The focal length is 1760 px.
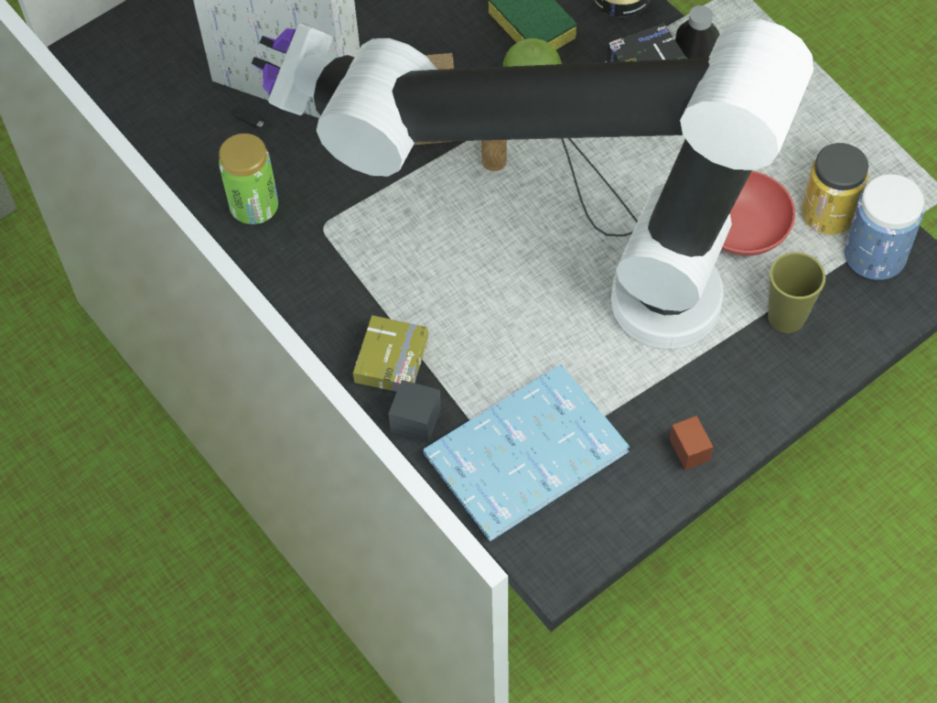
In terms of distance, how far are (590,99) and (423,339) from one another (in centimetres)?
45.0

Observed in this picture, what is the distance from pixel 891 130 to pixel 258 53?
129.6 cm

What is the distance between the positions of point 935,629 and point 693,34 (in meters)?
0.996

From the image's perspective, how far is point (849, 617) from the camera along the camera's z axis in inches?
104.85

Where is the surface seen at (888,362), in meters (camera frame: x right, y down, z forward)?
(0.519, 0.013, 2.179)

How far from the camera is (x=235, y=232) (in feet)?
7.525

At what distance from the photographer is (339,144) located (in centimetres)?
197.9

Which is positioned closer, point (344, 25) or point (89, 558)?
point (344, 25)

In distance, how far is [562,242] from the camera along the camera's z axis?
2273mm

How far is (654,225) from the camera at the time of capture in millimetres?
2048

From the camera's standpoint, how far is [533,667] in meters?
2.635

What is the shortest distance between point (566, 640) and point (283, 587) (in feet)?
1.451

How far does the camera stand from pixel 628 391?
216.3 centimetres

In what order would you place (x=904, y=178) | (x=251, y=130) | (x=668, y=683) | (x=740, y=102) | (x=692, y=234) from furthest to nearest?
1. (x=668, y=683)
2. (x=251, y=130)
3. (x=904, y=178)
4. (x=692, y=234)
5. (x=740, y=102)

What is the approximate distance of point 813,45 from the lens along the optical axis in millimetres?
3206

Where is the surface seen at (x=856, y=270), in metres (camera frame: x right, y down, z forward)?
(0.492, -0.102, 2.229)

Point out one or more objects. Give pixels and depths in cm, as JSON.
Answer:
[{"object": "jar", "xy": [248, 178], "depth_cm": 220.9}, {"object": "book", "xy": [525, 451], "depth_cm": 211.0}]

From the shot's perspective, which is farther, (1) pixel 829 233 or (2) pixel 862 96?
(2) pixel 862 96
